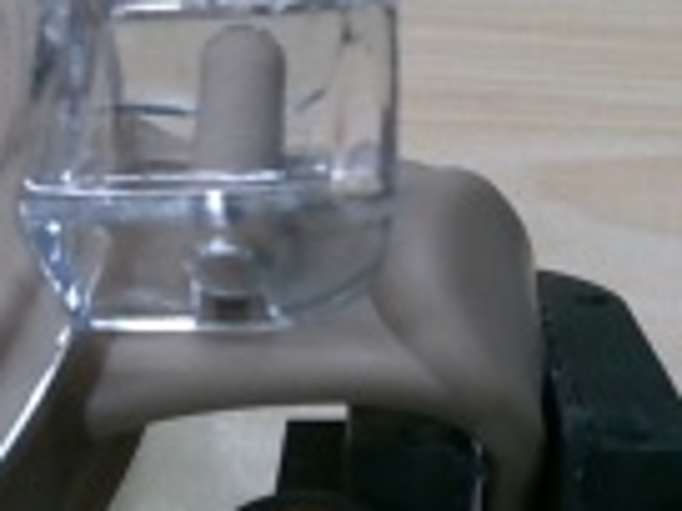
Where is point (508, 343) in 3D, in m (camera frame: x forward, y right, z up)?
(0.085, 0.013, -0.007)

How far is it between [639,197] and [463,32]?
0.047 meters

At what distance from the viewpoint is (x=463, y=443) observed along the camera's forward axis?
0.266ft

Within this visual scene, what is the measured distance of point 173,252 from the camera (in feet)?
0.274

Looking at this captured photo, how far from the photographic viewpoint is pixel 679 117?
192 millimetres

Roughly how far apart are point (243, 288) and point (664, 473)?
0.110 ft

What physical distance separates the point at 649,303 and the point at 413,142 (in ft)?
0.160

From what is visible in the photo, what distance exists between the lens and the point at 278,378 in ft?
0.273

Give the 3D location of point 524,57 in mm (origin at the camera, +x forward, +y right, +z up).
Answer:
(200, 34, 36)

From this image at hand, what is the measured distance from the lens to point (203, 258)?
0.272ft

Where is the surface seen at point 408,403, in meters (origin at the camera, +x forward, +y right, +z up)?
(0.082, 0.005, -0.011)

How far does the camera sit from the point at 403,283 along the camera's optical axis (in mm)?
84

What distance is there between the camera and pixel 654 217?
0.588 ft

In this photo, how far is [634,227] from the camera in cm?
17.8

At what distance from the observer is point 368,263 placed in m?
0.085

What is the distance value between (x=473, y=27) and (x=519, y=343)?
0.128 metres
